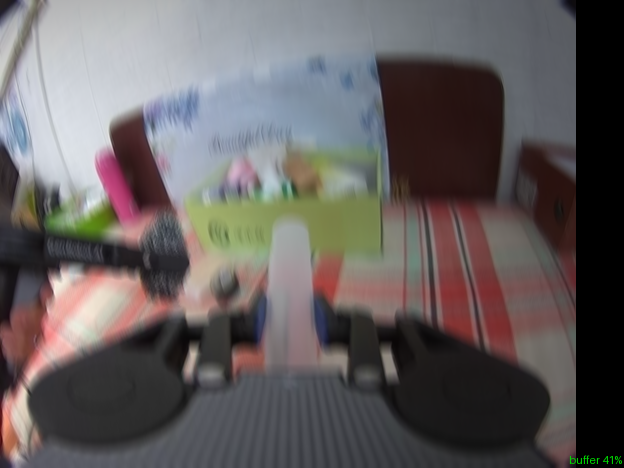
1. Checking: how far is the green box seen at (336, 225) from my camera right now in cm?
32.0 cm
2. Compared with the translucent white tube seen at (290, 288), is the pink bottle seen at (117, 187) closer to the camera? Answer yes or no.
No
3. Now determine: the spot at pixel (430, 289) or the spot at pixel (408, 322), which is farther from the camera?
The spot at pixel (430, 289)
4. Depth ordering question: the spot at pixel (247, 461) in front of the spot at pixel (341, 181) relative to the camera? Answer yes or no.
Yes
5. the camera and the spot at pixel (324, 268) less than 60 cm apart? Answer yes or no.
Yes
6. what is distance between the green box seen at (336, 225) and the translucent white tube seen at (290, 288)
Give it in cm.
19.7 cm
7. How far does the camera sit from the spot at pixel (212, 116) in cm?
45.3 cm
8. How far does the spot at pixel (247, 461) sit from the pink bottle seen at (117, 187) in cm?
70.0 cm
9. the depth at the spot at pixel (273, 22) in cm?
34.8 cm
